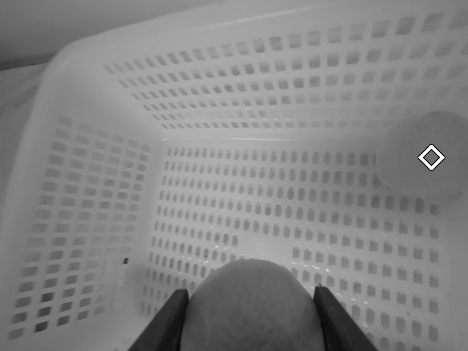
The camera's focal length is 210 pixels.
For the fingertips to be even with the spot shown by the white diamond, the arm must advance 5 centimeters.
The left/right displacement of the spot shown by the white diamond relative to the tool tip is 11 centimeters to the right.
